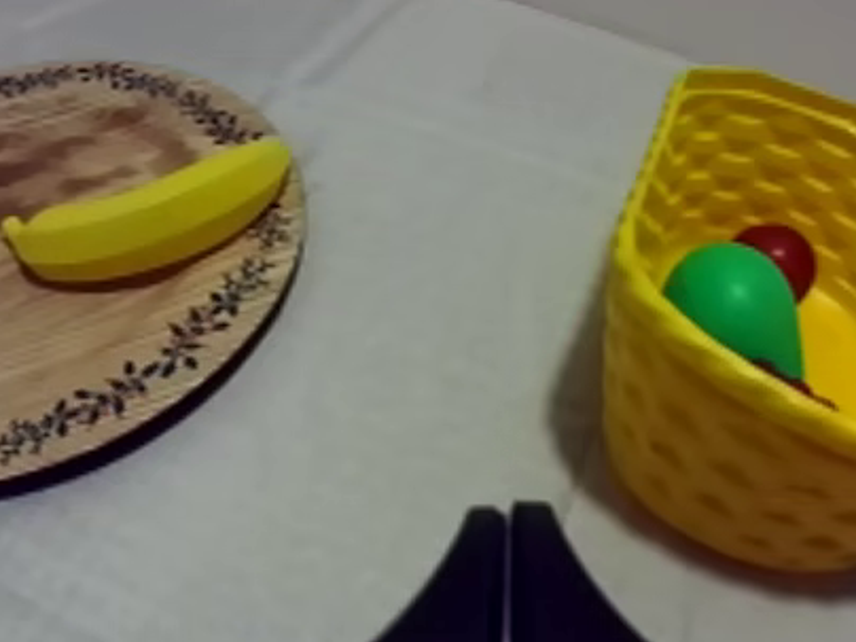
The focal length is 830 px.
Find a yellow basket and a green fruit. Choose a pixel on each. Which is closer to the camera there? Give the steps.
Yellow basket: at (795, 484), depth ≈ 25.2 cm
Green fruit: at (727, 287), depth ≈ 33.5 cm
Comparison: 25.2 < 33.5
Closer: yellow basket
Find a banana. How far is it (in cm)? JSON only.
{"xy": [109, 238], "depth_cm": 31.0}
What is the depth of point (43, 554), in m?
0.24
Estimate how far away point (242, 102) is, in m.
0.42
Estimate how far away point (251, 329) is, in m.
0.32
